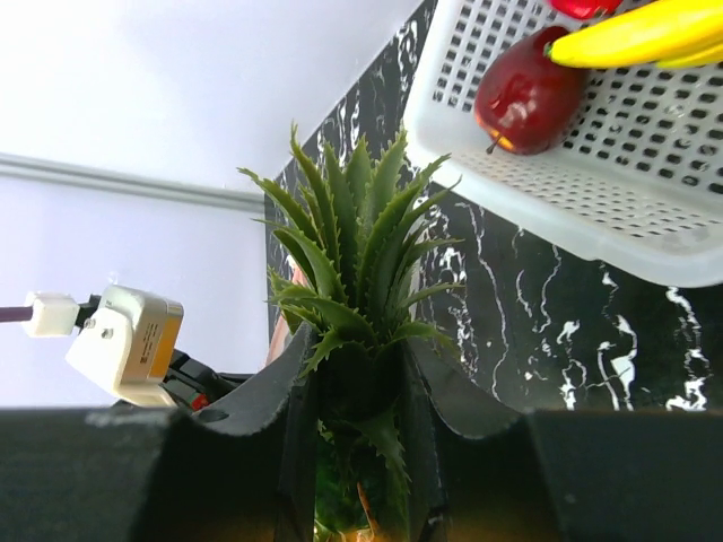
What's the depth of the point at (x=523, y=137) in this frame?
0.319 m
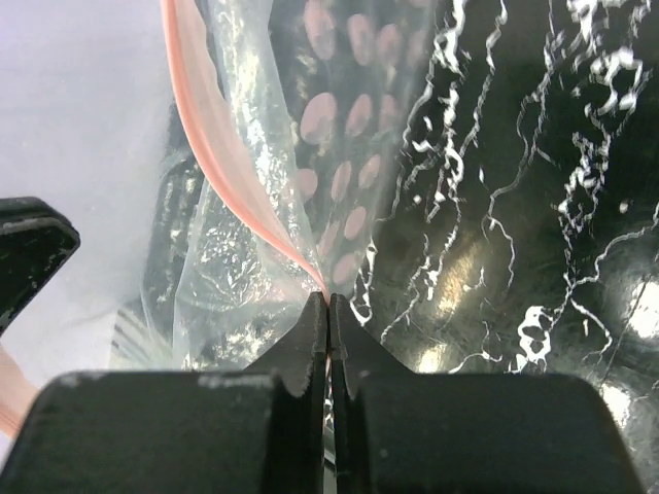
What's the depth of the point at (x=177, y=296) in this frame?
0.581 m
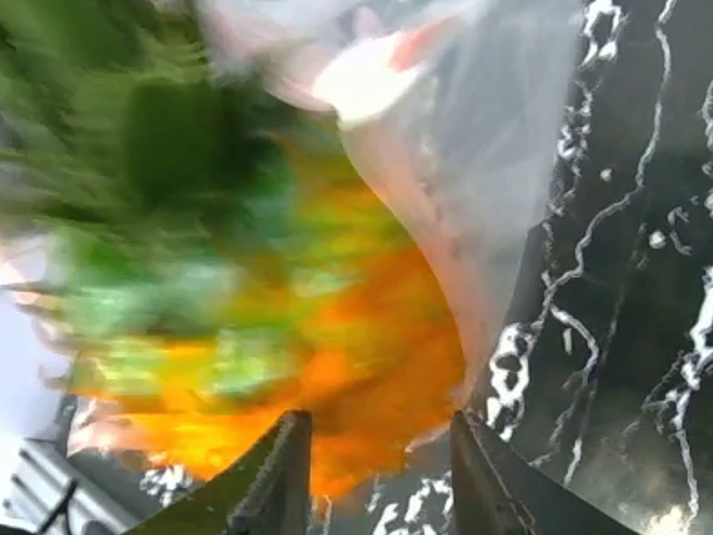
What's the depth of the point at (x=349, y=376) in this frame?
0.157 m
